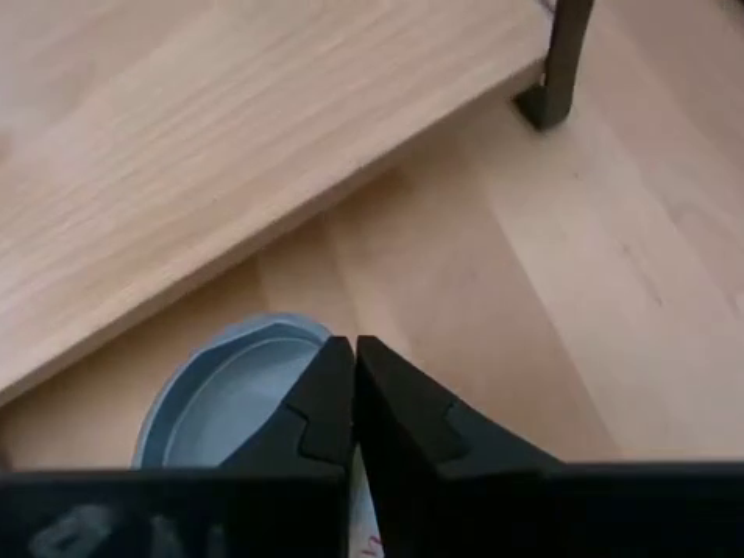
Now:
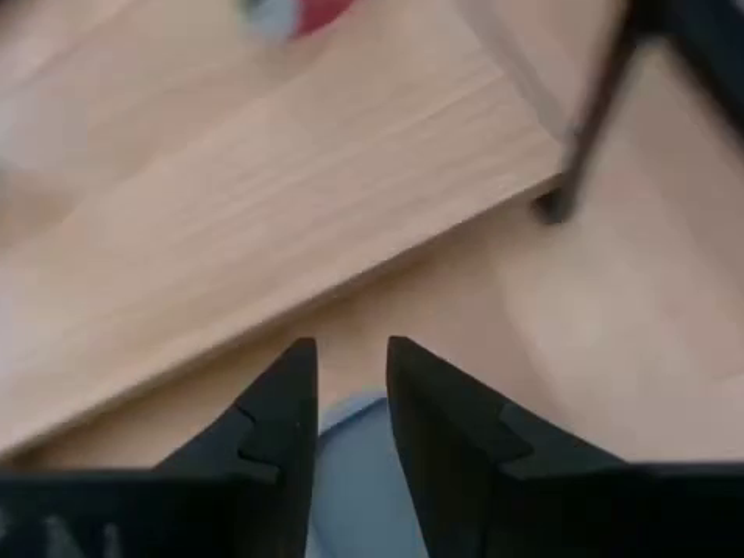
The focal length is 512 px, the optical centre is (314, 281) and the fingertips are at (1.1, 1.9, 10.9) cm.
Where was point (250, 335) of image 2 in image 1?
[209, 271]
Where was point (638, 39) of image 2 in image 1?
out of view
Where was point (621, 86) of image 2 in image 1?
out of view
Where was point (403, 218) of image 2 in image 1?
[367, 127]
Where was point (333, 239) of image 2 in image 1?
[287, 154]
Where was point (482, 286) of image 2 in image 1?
[467, 203]
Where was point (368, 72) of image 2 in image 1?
out of view
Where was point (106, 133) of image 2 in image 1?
[39, 67]
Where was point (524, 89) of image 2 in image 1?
out of view
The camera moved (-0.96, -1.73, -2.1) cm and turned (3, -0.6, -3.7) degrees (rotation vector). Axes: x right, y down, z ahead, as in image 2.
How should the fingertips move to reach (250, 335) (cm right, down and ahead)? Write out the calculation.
In image 1: (209, 271)
Lens distortion: small
Corrected for the turn = (209, 271) rotated by (-3, 0.6, 3.7) degrees = (215, 291)
Parallax in y = 291 - 335 = -44 px
Pixels from centre = 291 - 281 = 10 px
Depth = (focal length * move down - pixels from centre * move ahead) / parallax = (512 * (-1.73) - 10 * (-2.1)) / (-44) = (-885.76 - (-21)) / (-44) = -864.76 / (-44) = 19.7 cm
Right of the camera = (x - centre x) * depth / focal length = (250 - 314) * 19.7 / 512 = -2.5 cm
Down from the camera = (y - centre y) * depth / focal length = (335 - 281) * 19.7 / 512 = 2.1 cm
Offset = (right, down, depth) - fingertips = (-2.5, 2.1, 19.7) - (1.1, 1.9, 10.9) = (-3.6, 0.2, 8.8) cm
If I closed now, would that point be between the fingertips? no
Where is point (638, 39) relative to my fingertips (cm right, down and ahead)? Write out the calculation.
In image 1: out of view, so can't triangulate
Estimated depth: about 11.8 cm
Right of the camera: about 7.6 cm
Down from the camera: about -5.7 cm
Offset = (right, down, depth) - fingertips = (7.6, -5.7, 11.8) - (1.1, 1.9, 10.9) = (6.5, -7.6, 0.9) cm
If I closed now, would that point be between the fingertips? no
